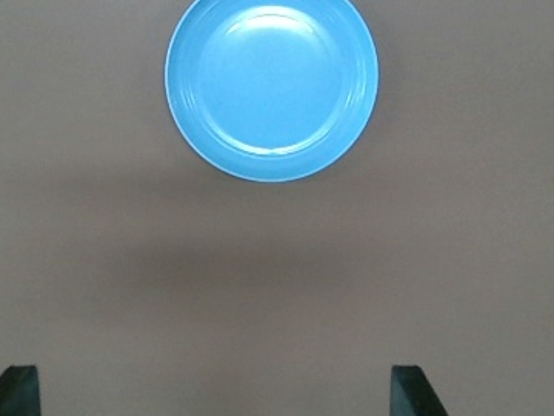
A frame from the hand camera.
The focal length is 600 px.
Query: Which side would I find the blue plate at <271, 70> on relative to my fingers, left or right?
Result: Going by the photo, right.
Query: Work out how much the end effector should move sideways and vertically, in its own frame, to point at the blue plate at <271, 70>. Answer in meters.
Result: Move the gripper 0.026 m to the right and 0.105 m up.
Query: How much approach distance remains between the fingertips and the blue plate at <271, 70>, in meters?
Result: The blue plate at <271, 70> is 0.415 m ahead.
